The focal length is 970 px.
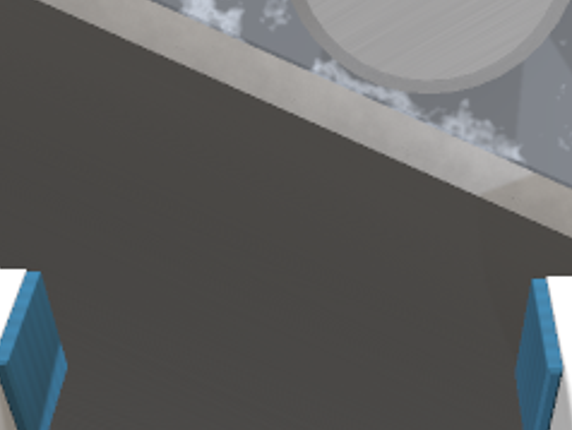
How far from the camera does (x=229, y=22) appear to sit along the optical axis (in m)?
0.34

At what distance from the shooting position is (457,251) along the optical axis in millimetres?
1106

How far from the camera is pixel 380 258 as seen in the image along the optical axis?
39.41 inches

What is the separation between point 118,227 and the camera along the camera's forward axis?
84.3cm

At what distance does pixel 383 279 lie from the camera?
956mm

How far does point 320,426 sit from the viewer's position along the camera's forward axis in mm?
693

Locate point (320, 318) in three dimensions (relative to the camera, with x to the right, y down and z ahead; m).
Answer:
(0.030, 0.088, 0.836)

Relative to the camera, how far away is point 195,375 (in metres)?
0.69

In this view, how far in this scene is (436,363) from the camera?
84.2cm

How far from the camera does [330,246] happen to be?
3.211ft
